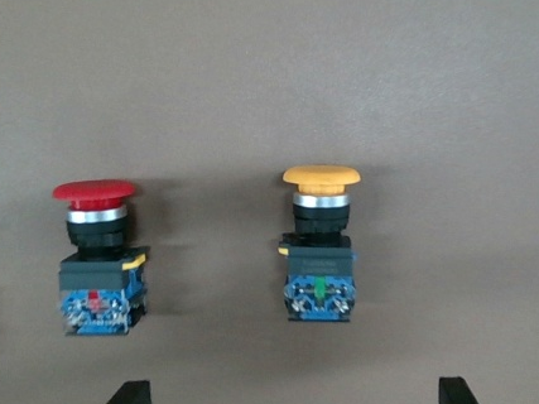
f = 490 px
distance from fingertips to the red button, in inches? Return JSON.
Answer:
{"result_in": 5.7}
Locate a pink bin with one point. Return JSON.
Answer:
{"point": null}
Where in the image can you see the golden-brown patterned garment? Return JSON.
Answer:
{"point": null}
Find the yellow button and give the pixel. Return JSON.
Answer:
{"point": [321, 244]}
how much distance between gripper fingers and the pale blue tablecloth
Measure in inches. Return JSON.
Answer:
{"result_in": null}
